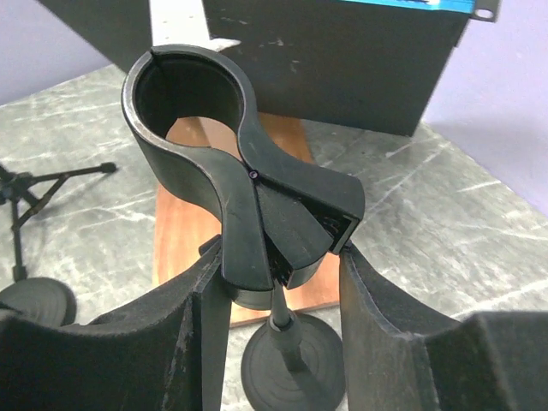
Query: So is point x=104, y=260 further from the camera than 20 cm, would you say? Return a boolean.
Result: True
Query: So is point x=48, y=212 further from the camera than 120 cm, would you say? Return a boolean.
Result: False
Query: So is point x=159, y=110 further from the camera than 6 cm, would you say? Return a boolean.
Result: True
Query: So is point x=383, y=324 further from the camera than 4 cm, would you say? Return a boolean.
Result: True
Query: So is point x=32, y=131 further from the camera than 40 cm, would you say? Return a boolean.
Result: True
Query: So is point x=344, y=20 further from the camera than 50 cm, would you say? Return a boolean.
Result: False
